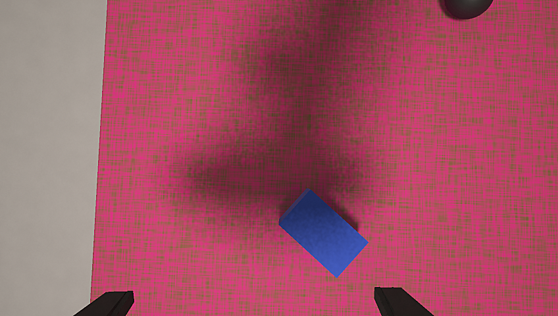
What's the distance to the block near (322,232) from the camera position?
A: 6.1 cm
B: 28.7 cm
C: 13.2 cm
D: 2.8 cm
B: 28.7 cm
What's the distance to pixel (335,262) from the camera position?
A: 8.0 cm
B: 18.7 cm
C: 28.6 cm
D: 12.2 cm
C: 28.6 cm
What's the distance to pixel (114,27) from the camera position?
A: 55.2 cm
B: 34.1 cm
B: 34.1 cm
